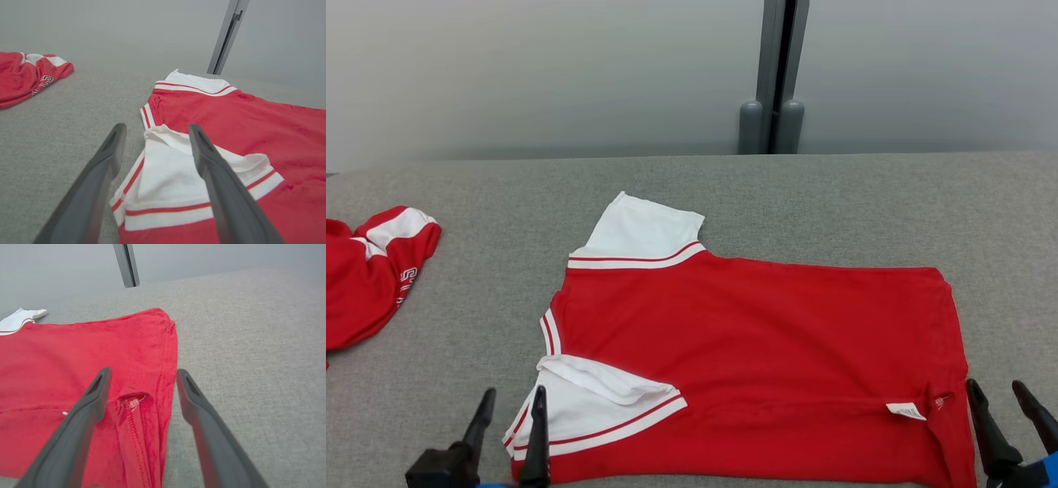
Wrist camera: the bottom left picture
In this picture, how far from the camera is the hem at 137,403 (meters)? ~0.160 meters
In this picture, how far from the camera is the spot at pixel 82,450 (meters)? ~0.062 meters
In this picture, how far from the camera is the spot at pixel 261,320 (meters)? ~0.243 meters
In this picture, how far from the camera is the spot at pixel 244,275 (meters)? ~0.349 meters
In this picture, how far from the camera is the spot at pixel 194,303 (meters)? ~0.287 meters
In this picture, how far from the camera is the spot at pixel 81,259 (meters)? ~0.568 meters
